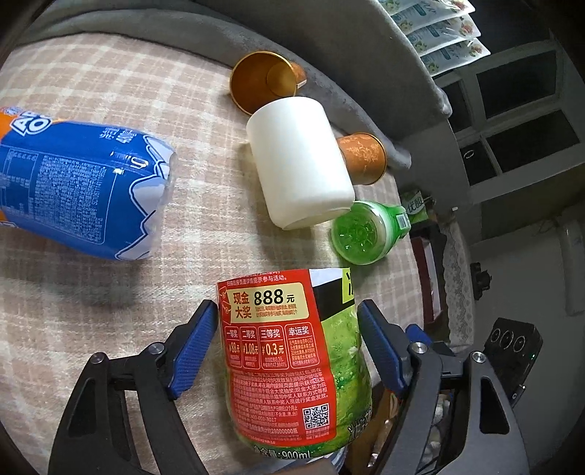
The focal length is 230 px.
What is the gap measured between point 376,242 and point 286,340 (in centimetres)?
14.6

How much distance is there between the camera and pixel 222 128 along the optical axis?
0.179 metres

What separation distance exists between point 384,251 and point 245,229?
13.1 cm

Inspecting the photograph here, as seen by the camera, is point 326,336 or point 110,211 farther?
point 326,336

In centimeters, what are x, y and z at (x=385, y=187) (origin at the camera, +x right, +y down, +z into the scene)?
(18.3, -10.5, 39.1)

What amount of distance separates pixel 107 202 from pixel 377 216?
19.8 centimetres

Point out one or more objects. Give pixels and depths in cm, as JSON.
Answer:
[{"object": "grapefruit tea bottle", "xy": [292, 362], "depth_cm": 8.0}]

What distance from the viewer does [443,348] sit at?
0.125 m

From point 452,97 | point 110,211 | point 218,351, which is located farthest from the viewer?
point 452,97

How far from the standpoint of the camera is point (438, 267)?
89.7 cm

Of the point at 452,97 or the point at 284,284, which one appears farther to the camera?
the point at 452,97

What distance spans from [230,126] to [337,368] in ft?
0.674

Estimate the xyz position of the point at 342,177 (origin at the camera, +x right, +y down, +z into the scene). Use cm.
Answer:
(3.9, -4.7, 15.3)

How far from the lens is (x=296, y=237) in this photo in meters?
0.202

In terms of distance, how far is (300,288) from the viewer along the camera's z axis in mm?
90

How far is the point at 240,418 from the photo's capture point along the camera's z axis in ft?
0.263

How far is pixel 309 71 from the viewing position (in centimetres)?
23.4

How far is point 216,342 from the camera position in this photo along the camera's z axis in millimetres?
130
